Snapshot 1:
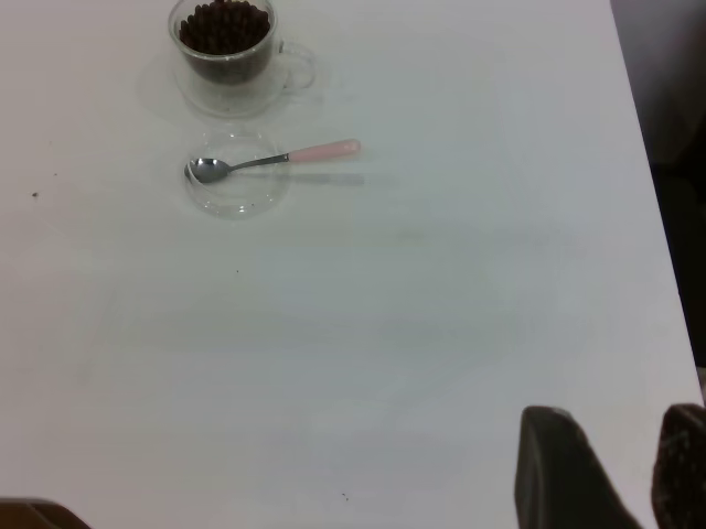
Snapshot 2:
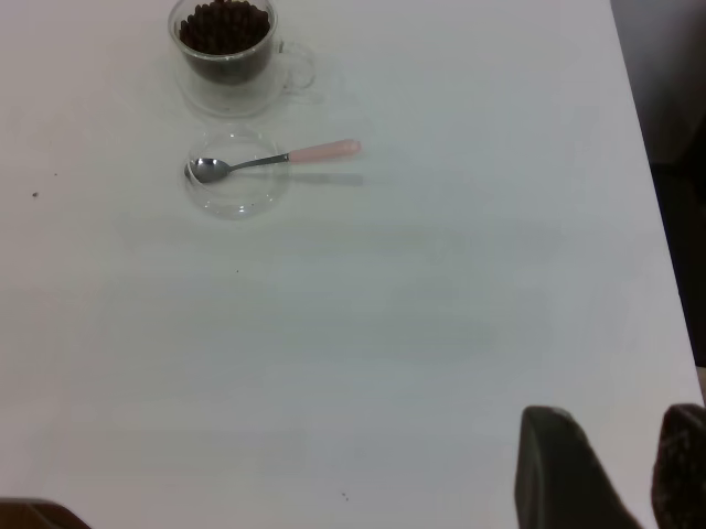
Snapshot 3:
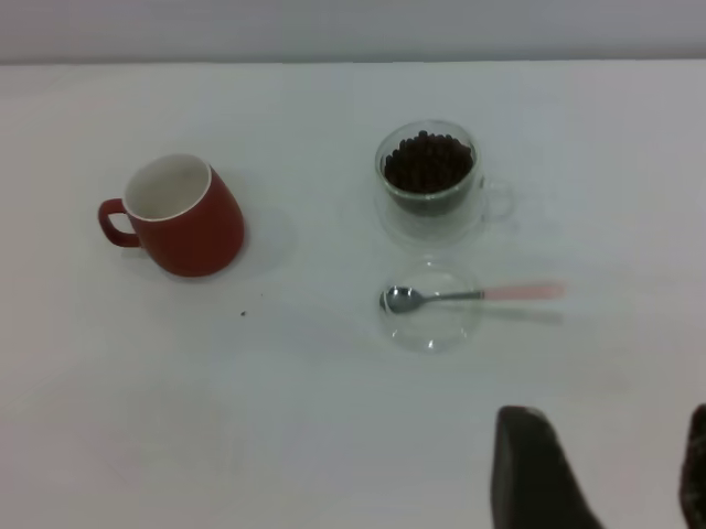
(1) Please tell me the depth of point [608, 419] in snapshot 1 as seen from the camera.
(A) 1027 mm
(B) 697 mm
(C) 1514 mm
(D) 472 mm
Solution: (D) 472 mm
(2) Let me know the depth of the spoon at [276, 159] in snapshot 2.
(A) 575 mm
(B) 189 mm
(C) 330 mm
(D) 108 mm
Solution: (A) 575 mm
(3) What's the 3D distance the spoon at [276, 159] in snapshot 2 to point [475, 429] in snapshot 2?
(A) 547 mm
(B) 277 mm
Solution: (B) 277 mm
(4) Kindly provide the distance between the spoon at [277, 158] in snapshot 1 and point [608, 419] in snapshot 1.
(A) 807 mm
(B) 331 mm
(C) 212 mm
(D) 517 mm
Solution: (B) 331 mm
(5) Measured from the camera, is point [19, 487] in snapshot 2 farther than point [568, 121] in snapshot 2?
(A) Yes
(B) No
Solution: (B) No
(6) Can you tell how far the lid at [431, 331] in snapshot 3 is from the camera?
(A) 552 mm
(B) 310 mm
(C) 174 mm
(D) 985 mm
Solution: (A) 552 mm
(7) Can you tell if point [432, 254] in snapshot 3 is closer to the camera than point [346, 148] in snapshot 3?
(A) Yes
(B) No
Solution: (A) Yes
